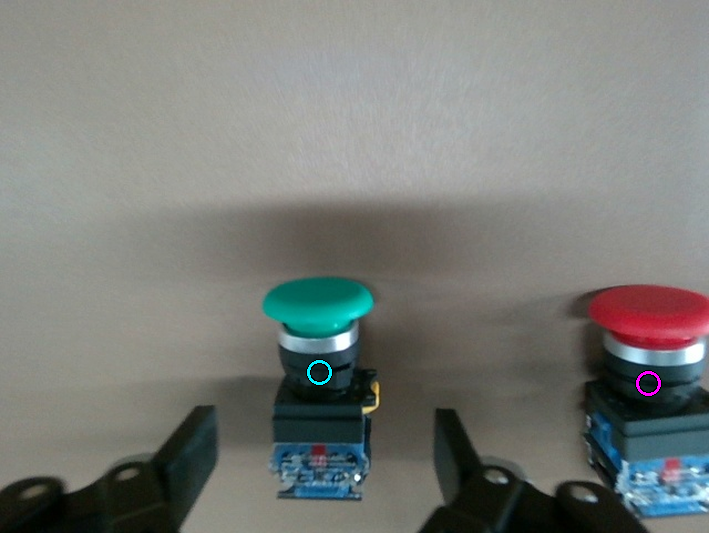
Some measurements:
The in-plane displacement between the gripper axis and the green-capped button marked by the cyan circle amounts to 0.3 cm left and 2.3 cm up.
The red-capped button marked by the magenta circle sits 11.5 cm from the gripper's fingertips.
